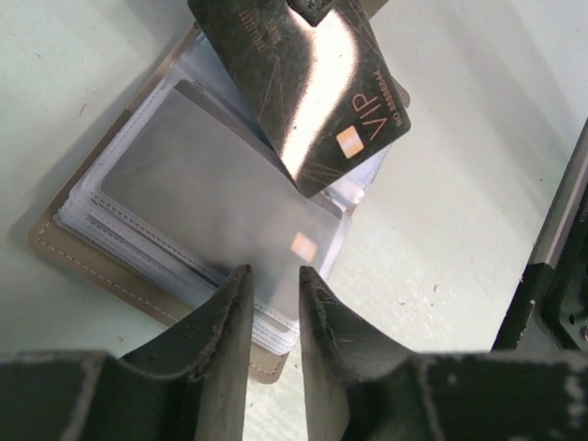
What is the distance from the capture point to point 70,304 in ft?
0.453

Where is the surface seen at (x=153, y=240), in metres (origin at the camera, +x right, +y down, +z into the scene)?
(-0.045, 0.006, 0.137)

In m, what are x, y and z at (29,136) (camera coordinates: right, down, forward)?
(-0.088, -0.028, 0.139)

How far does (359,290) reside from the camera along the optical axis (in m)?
0.202

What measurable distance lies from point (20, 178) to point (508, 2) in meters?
0.327

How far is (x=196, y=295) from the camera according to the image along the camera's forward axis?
0.144m

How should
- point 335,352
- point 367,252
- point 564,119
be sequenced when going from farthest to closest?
point 564,119 > point 367,252 > point 335,352

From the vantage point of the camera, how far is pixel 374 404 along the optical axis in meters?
0.047

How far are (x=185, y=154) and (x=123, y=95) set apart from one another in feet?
0.117

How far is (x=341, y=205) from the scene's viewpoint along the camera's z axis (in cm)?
18.4

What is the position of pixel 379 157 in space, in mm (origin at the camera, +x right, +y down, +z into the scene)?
(39, -29, 200)

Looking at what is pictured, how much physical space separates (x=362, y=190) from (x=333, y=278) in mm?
41

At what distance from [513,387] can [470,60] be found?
0.928 feet

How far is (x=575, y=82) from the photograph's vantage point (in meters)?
0.344

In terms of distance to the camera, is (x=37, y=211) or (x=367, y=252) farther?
(x=367, y=252)

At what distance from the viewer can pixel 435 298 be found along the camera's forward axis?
0.748 ft

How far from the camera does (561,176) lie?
313 millimetres

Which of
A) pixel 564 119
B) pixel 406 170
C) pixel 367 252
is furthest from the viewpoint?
pixel 564 119

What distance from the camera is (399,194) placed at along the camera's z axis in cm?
22.4

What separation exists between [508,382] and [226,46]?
14.3 cm

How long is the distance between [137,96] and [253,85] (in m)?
0.043

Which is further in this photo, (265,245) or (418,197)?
(418,197)

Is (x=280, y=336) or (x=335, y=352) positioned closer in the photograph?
(x=335, y=352)
